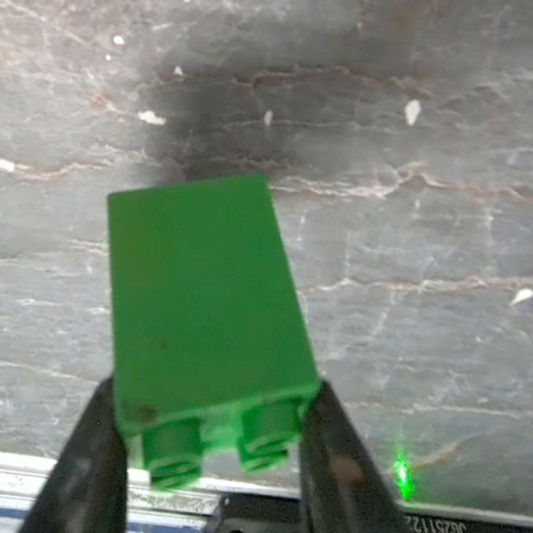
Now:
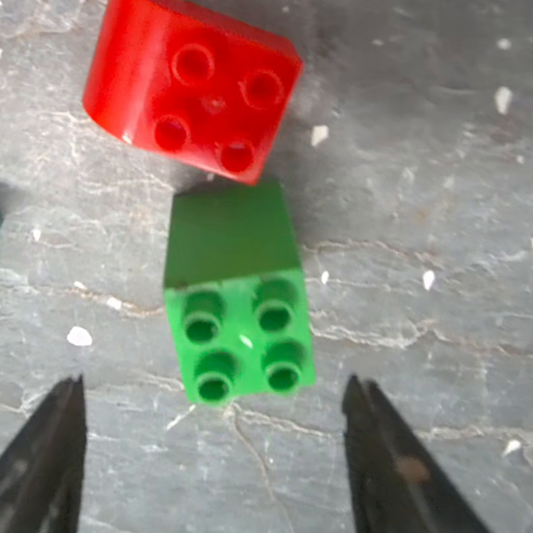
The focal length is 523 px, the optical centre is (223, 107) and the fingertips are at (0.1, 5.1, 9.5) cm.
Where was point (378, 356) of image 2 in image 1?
[350, 208]
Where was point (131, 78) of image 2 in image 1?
out of view
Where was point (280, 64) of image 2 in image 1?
out of view
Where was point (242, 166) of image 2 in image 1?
out of view
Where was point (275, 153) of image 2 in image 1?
out of view
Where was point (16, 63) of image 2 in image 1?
out of view
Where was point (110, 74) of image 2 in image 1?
out of view
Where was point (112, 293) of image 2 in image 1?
out of view
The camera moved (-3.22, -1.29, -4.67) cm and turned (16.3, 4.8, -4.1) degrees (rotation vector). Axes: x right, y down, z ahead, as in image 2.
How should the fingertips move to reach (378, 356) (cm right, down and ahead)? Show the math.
In image 1: (350, 208)
Lens distortion: small
With the camera's turn undone = (350, 208) rotated by (-16.3, -4.8, 4.1) degrees = (301, 381)
Parallax in x = 301 - 378 = -77 px
Pixels from centre = 301 - 223 = 78 px
Depth = (focal length × move right - pixels from centre × move ahead) / parallax = (523 × (-3.22) - 78 × (-4.67)) / (-77) = (-1684.06 - (-364.26)) / (-77) = -1319.8 / (-77) = 17.1 cm
Right of the camera ≈ 5.1 cm
Down from the camera ≈ 7.6 cm
Offset = (right, down, depth) - fingertips = (5.1, 7.6, 17.1) - (0.1, 5.1, 9.5) = (5.0, 2.5, 7.6) cm
Between the fingers? no
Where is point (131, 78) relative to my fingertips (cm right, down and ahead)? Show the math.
In image 1: out of view, so can't triangulate
Depth by eye ≈ 12.0 cm
Right of the camera = (x - centre x) × depth / focal length = (131 - 223) × 12.0 / 523 = -2.1 cm
Down from the camera = (y - centre y) × depth / focal length = (78 - 107) × 12.0 / 523 = -0.7 cm
Offset = (right, down, depth) - fingertips = (-2.1, -0.7, 12.0) - (0.1, 5.1, 9.5) = (-2.2, -5.8, 2.5) cm
Between the fingers? no
